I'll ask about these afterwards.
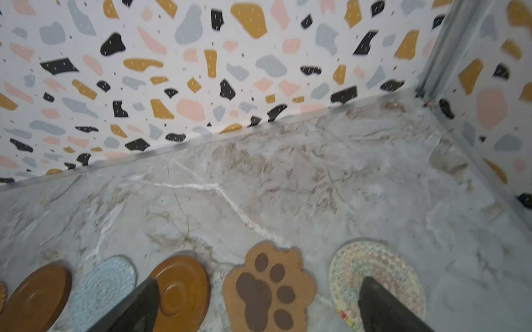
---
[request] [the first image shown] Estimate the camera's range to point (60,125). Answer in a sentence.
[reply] Point (60,125) lies at roughly 0.437m from the camera.
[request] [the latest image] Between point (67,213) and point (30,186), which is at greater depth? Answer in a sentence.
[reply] Looking at point (67,213) and point (30,186), the one further back is point (30,186).
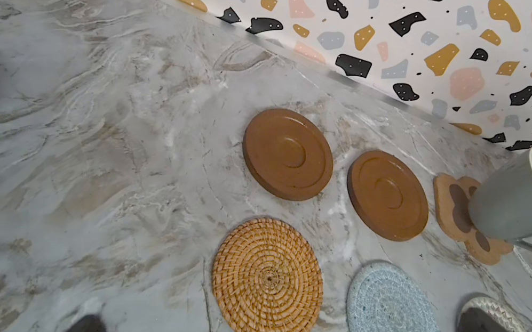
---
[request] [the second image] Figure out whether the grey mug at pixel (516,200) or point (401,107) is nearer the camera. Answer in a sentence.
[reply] Between point (401,107) and the grey mug at pixel (516,200), the one more in the foreground is the grey mug at pixel (516,200).
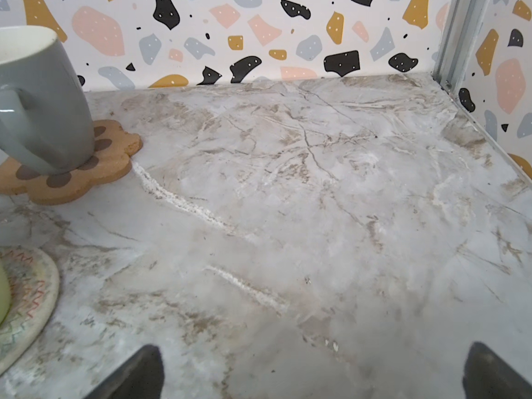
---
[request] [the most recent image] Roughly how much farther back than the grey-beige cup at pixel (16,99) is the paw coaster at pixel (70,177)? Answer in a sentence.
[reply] The distance from the camera to the paw coaster at pixel (70,177) exceeds that to the grey-beige cup at pixel (16,99) by 0.079m.
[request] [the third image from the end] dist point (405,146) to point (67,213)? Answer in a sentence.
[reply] As the crow flies, point (405,146) to point (67,213) is 0.679m.
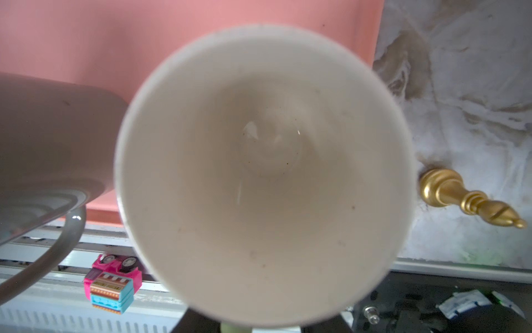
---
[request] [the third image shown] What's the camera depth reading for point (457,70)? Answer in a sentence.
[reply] The scene depth at point (457,70) is 0.435m.
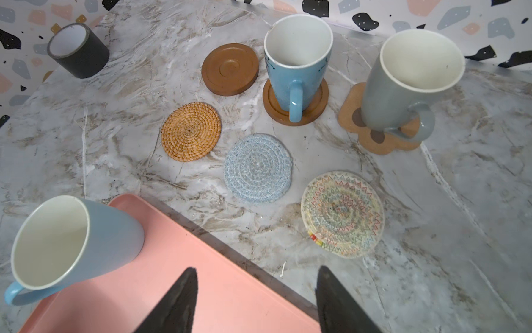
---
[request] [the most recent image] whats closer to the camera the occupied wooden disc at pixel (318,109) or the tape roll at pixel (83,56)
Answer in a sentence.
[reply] Of the occupied wooden disc at pixel (318,109) and the tape roll at pixel (83,56), the camera is closer to the occupied wooden disc.
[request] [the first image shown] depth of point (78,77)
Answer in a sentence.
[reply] Point (78,77) sits 0.369m from the camera.
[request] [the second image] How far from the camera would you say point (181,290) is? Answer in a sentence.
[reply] Point (181,290) sits 0.314m from the camera.
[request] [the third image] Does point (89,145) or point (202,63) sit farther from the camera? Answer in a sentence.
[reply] Of the two, point (89,145) and point (202,63), the farther is point (202,63).
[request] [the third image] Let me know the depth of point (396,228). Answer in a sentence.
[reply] From the look of it, point (396,228) is 0.247m from the camera.
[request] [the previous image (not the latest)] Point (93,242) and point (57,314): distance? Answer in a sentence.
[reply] Point (57,314) lies at a distance from point (93,242) of about 0.111m.
